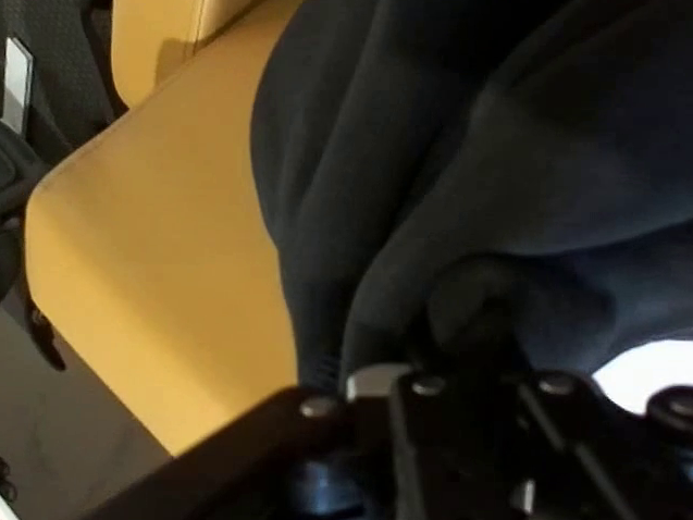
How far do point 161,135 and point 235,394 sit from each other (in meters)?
0.182

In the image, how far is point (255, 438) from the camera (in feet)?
0.365

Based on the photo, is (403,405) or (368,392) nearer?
(403,405)

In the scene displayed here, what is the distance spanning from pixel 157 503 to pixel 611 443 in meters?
0.059

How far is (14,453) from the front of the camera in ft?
7.342

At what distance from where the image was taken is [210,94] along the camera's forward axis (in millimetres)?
532

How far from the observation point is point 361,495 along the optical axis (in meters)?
0.123

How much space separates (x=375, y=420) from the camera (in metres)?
0.127

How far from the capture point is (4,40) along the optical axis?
2.232 metres

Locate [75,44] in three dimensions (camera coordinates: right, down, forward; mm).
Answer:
(-693, -552, 2018)

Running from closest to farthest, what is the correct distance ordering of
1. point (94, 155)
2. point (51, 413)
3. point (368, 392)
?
1. point (368, 392)
2. point (94, 155)
3. point (51, 413)

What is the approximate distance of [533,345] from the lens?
0.525 feet

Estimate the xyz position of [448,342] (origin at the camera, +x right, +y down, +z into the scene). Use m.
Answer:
(0.020, 0.016, 0.157)

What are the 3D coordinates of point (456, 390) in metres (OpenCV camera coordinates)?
(0.018, 0.021, 0.130)

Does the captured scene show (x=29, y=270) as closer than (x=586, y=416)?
No

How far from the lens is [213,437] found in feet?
0.366

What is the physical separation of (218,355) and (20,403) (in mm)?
2054

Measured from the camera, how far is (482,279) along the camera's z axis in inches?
6.33

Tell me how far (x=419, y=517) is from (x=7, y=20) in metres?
2.381

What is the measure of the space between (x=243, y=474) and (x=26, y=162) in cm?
140.6

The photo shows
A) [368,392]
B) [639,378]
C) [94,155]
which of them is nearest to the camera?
[368,392]

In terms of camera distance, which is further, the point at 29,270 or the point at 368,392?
the point at 29,270
